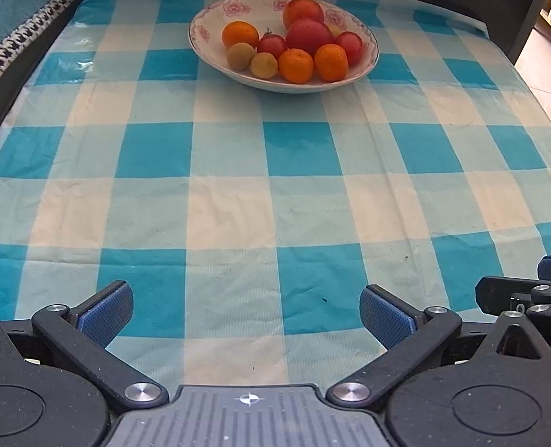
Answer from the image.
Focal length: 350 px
The picture puts the point at (334, 163) at a depth of 10.5 inches.
The camera sees the point at (457, 92) at a depth of 12.9 inches.
Ranking the point at (349, 121) and the point at (347, 213) by depth, the farther comes out as the point at (349, 121).
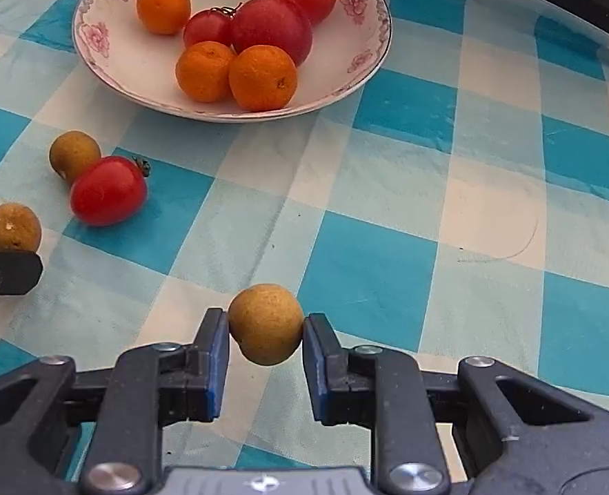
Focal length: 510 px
The picture puts the point at (532, 90) at a depth of 12.0 inches.
The camera sees the point at (105, 221) at a depth of 8.5 inches.
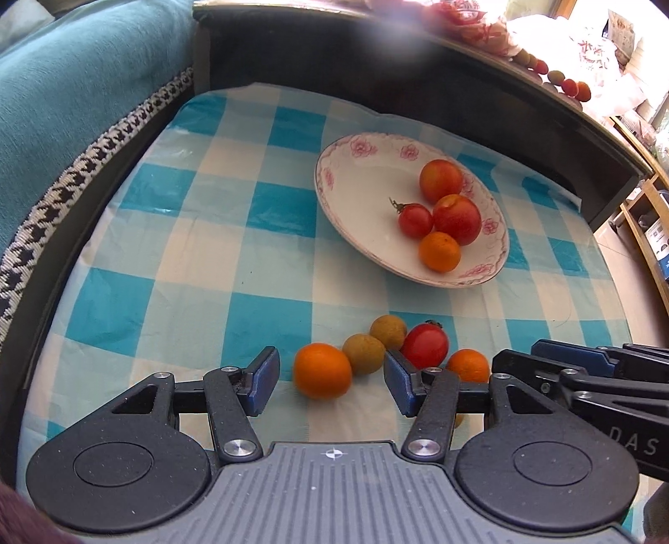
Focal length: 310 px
The picture puts the point at (401, 501) at a depth of 1.7 inches.
The camera sees the point at (311, 383) at a depth of 6.5 inches.
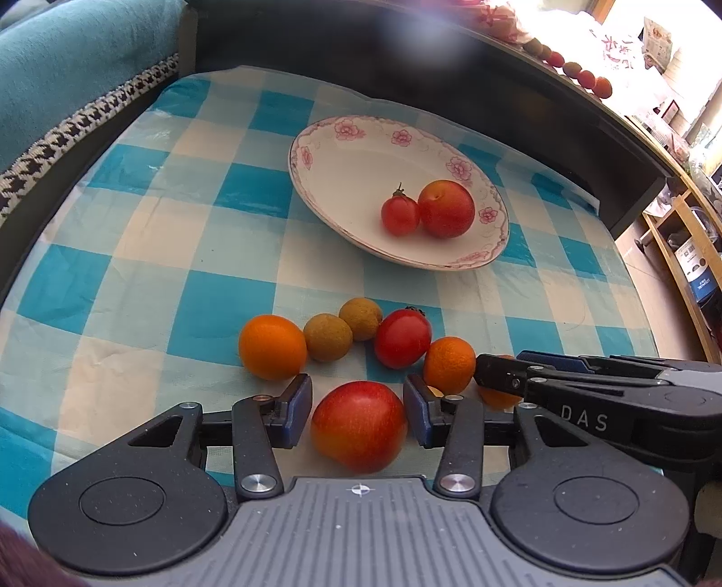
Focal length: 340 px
The picture puts the point at (289, 349) at a depth of 6.2 inches.
The camera sees the point at (357, 225) at a depth of 9.5 inches.
